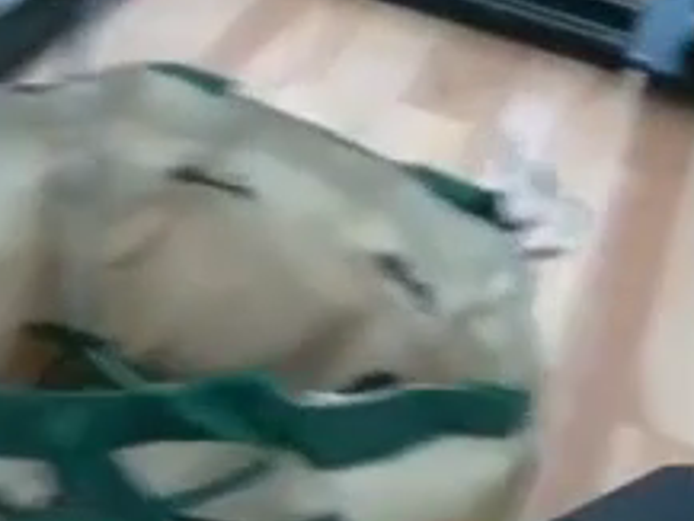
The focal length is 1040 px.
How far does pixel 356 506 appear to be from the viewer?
27.8cm

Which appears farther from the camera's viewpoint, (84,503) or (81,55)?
(81,55)

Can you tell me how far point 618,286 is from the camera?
1.681ft

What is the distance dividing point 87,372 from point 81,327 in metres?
0.018

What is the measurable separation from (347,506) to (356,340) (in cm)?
10.0

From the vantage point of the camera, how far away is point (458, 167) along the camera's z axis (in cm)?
57.9

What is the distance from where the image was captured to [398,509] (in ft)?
0.912

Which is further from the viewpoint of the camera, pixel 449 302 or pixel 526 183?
pixel 526 183

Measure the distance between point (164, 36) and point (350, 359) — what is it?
33.5cm

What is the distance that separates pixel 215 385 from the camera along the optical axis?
0.275m

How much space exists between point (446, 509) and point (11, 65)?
0.420 m

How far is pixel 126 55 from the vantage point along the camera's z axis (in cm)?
63.3

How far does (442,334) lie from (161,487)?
9.2 centimetres

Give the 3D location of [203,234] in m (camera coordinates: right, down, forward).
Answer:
(-0.046, -0.008, 0.381)

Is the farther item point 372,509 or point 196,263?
point 196,263

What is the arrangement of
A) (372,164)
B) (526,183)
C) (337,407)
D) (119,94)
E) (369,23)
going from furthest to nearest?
1. (369,23)
2. (526,183)
3. (119,94)
4. (372,164)
5. (337,407)

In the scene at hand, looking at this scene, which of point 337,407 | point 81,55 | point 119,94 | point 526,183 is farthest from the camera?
point 81,55

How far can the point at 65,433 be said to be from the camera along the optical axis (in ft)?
0.880

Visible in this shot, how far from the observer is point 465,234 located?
311 mm

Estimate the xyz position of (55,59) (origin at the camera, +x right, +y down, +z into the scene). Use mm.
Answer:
(-149, -107, 622)

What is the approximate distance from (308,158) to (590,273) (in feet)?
0.725

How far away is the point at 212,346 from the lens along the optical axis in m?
0.402

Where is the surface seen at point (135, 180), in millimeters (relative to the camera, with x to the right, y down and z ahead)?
(-68, -26, 384)
